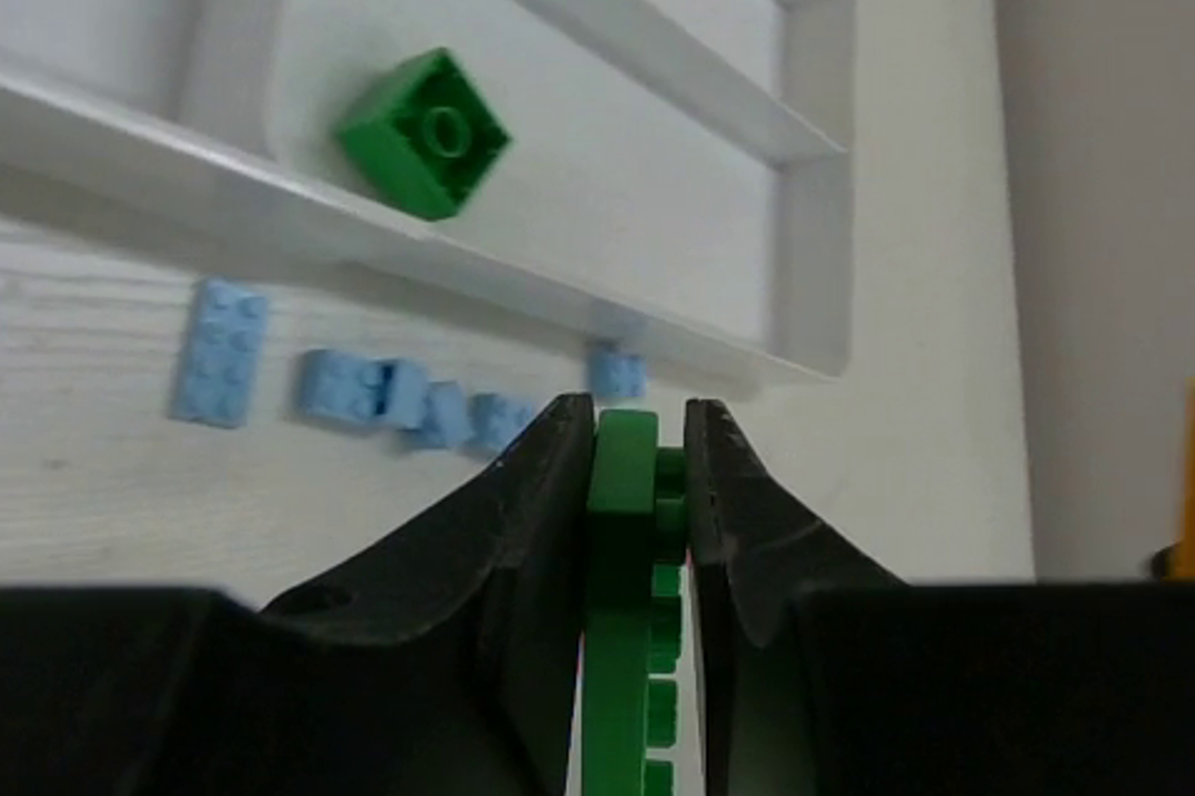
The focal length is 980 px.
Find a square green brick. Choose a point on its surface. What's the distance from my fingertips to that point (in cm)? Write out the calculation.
Where the fingertips would meet: at (652, 417), depth ≈ 14.9 cm
Square green brick: at (422, 135), depth ≈ 24.3 cm
Ahead = object depth − fingertip depth = 24.3 − 14.9 = 9.4 cm
Right of the fingertips ≈ -6.1 cm
Down from the fingertips ≈ -6.0 cm
Total distance = √(ahead² + right² + down²) = √(9.4² + (-6.1)² + (-6.0)²) = 12.7 cm
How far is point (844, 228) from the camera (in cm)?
41.2
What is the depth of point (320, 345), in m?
0.243
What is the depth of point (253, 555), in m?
0.224
